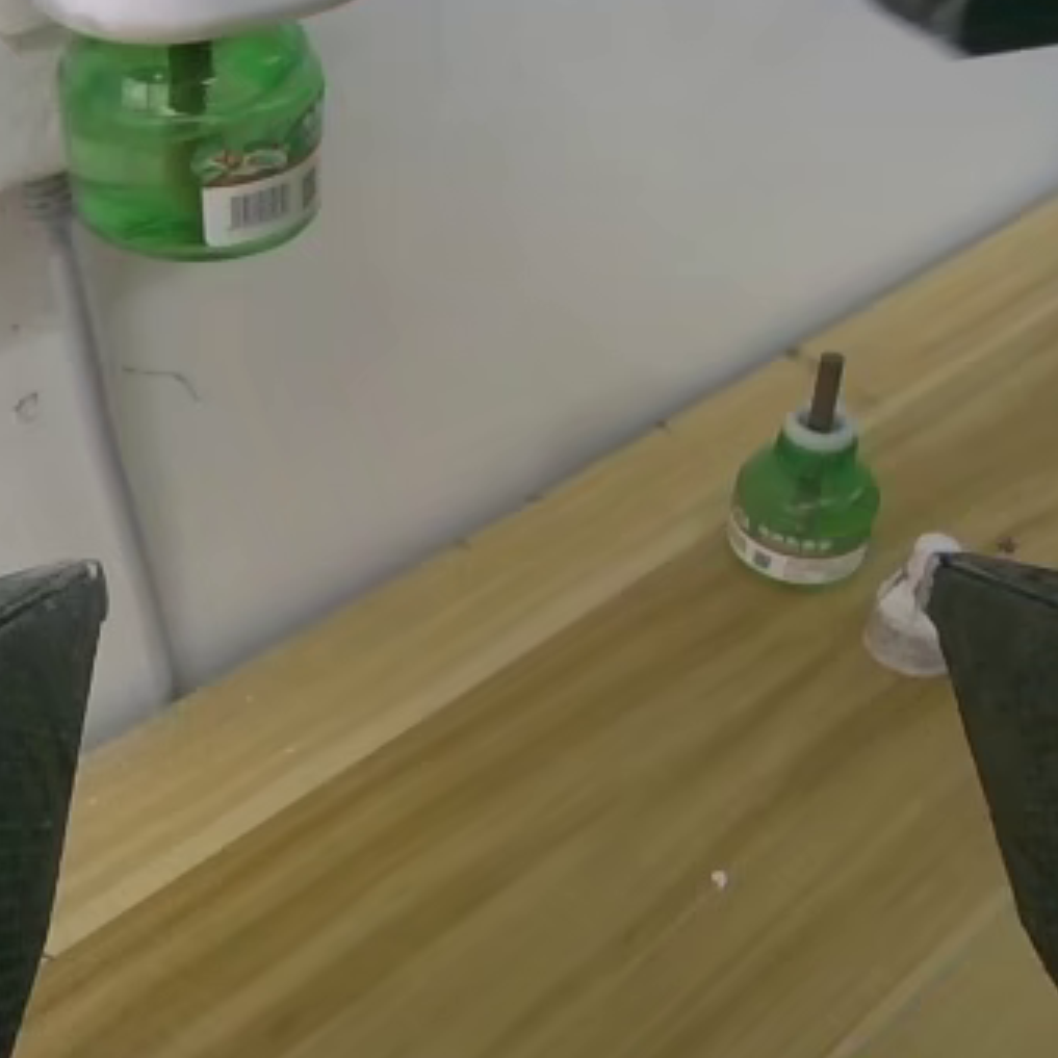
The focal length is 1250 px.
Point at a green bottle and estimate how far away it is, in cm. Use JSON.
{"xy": [188, 135], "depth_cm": 18.8}
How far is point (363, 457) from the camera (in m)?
0.371
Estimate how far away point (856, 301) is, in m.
0.499
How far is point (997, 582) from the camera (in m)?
0.094
